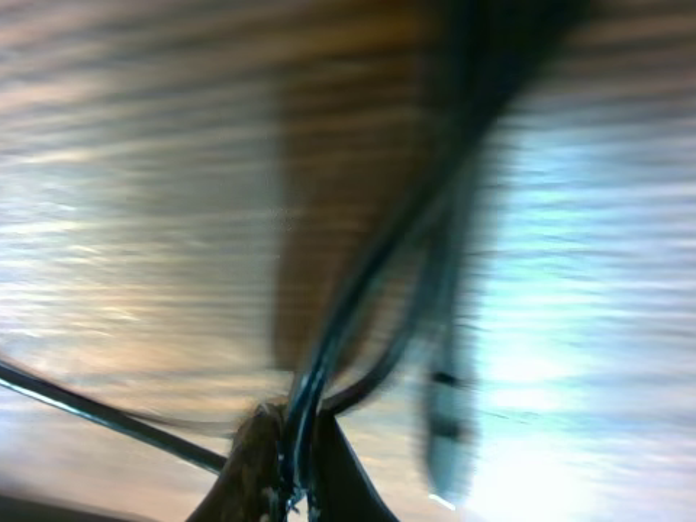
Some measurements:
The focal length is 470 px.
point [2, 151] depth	2.7 inches
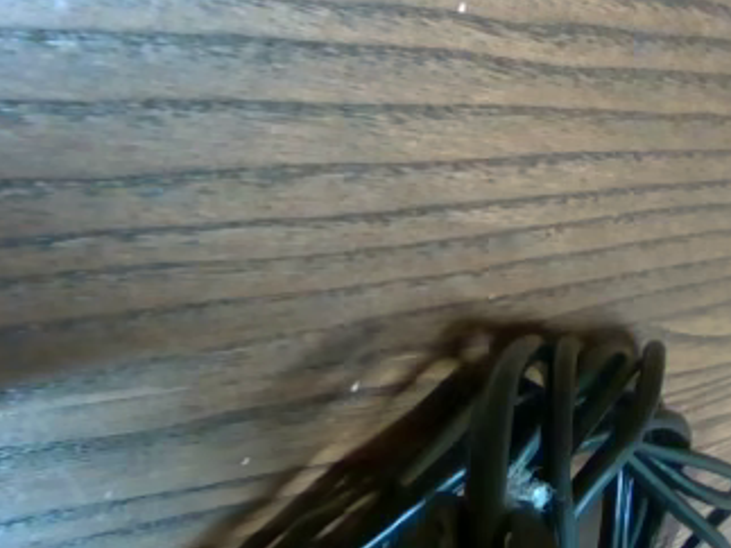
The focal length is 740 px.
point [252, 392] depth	4.2 inches
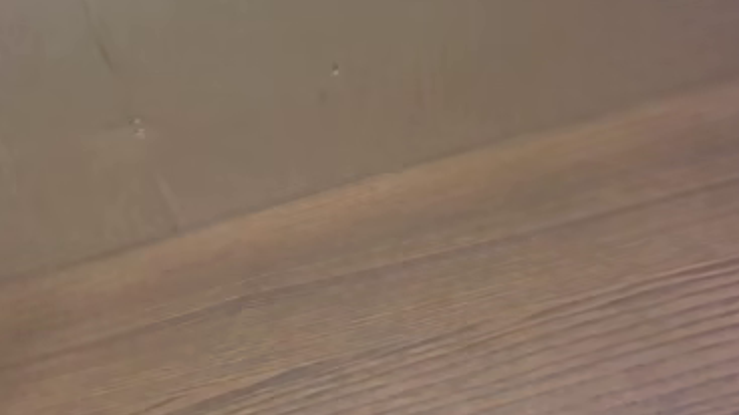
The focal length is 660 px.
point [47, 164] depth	23.5 inches
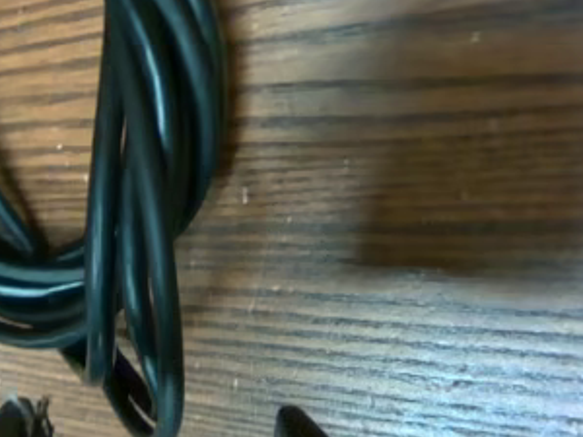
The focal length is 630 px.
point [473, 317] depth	4.7 inches
